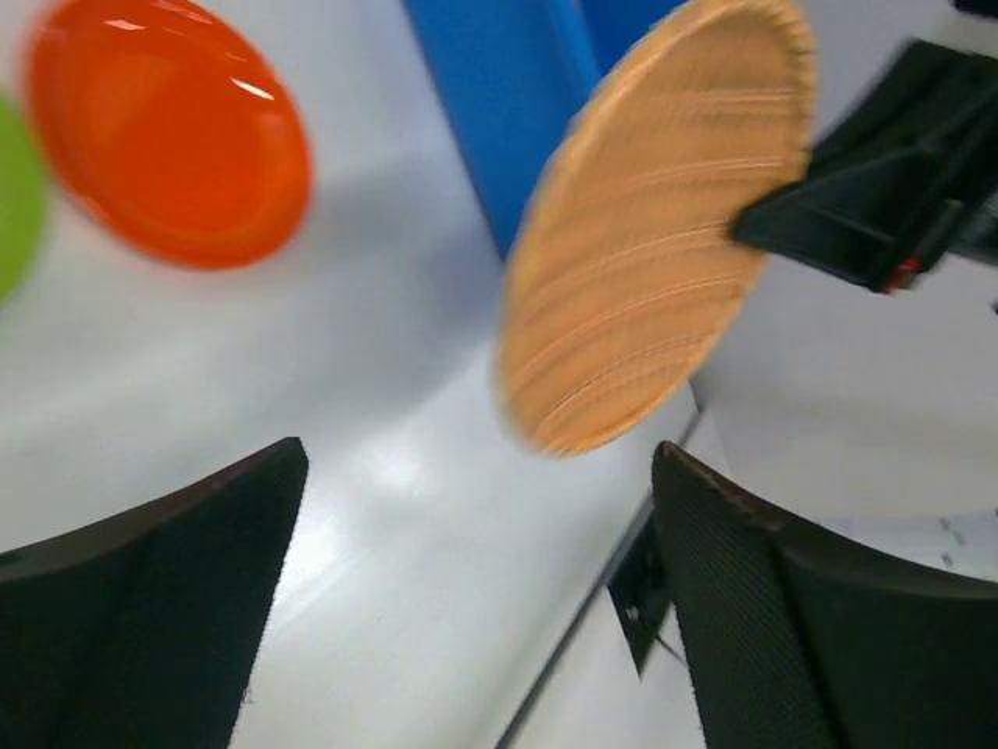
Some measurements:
Question: What's the fingertip-to-target distance if the target is the lime green plate seen at (22, 175) (inches)? No need to be exact. Format: JSON
Answer: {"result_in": 10}

Question: Tell me the sideways offset of the orange plate seen at (167, 124) relative to the end effector. Report lengths in inches. No need to be exact. Format: JSON Count left as positive.
Answer: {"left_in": 7}

Question: Compared with the jaws, is the blue plastic bin seen at (518, 66) on the left or the right? Format: JSON
Answer: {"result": "right"}

Question: What distance along the pointing axis separates the jaws from the orange plate seen at (167, 124) (inches)? No need to be exact. Format: JSON
Answer: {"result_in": 9}

Question: Approach-axis distance from fingertips to the blue plastic bin seen at (518, 66), please. Report lengths in inches. No need to be exact. Format: JSON
Answer: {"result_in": 15}

